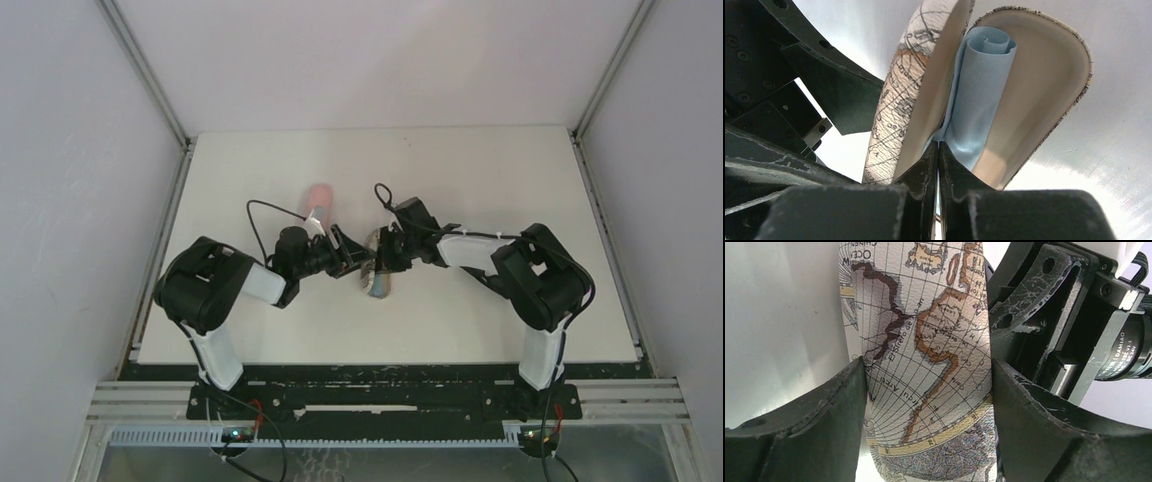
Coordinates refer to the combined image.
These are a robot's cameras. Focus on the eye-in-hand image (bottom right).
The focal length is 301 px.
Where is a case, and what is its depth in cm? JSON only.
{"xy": [915, 287], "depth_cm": 12.4}
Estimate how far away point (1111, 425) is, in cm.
6.8
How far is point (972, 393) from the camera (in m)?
0.135
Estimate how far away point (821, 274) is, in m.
0.159
